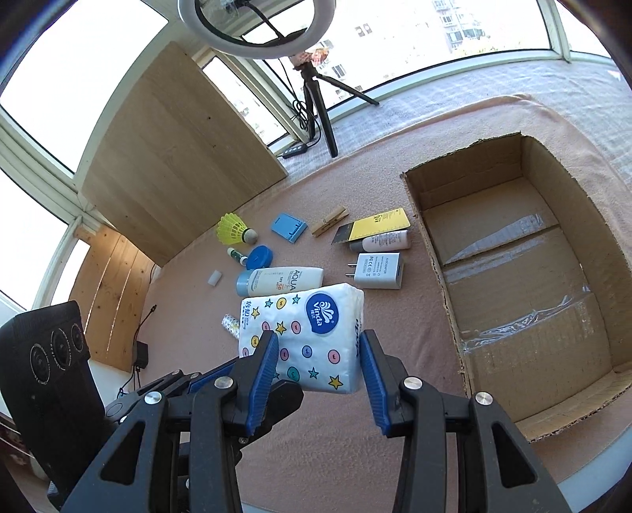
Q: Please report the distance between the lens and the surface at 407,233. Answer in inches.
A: Around 9.7 inches.
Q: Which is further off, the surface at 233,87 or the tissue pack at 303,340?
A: Farther: the surface at 233,87
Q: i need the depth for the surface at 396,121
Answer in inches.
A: The camera is 15.0 inches from the surface at 396,121.
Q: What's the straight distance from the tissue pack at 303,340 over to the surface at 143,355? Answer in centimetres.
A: Roughly 61.7 centimetres in a straight line.
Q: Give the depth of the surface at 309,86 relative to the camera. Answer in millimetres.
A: About 352 millimetres.
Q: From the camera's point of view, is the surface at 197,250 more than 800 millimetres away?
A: no
